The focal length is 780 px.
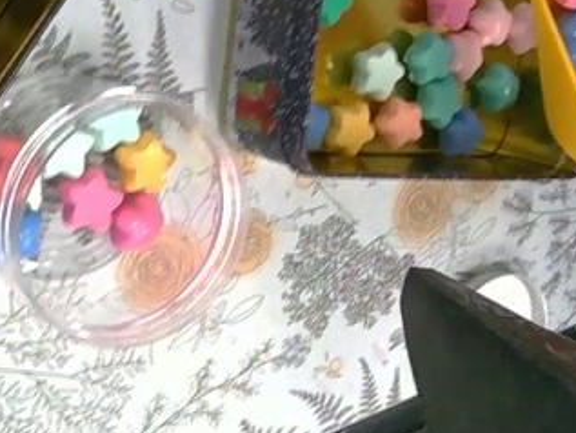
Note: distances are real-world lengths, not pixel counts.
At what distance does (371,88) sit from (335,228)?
7.1 centimetres

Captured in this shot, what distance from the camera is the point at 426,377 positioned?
0.139 metres

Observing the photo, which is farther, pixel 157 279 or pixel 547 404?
pixel 157 279

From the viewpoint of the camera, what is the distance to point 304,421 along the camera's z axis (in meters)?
0.396

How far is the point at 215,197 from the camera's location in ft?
1.084

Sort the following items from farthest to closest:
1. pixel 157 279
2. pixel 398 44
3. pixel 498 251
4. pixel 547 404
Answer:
pixel 498 251 > pixel 398 44 > pixel 157 279 > pixel 547 404

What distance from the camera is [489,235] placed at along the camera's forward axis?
441 mm

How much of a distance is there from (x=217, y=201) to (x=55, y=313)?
0.269 ft

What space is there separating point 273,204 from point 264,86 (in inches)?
2.74

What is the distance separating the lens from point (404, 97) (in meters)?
0.369

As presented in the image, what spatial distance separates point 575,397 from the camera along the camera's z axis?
0.090 m

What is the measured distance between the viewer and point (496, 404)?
108 mm

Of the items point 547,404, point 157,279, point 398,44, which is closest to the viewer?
point 547,404

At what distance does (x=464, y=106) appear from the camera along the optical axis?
381 millimetres

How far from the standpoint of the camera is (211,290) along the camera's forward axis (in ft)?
1.111

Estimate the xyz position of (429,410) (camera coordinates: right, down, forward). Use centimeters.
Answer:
(2.3, 3.2, 13.6)

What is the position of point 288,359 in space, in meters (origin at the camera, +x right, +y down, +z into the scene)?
(-0.002, 0.068, 0.379)

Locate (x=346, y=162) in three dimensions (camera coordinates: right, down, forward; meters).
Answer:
(0.022, -0.022, 0.323)

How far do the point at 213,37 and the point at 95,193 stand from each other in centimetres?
8.2

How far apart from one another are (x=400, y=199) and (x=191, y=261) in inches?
4.62

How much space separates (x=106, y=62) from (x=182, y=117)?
39 mm

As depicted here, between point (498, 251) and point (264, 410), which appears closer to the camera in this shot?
point (264, 410)
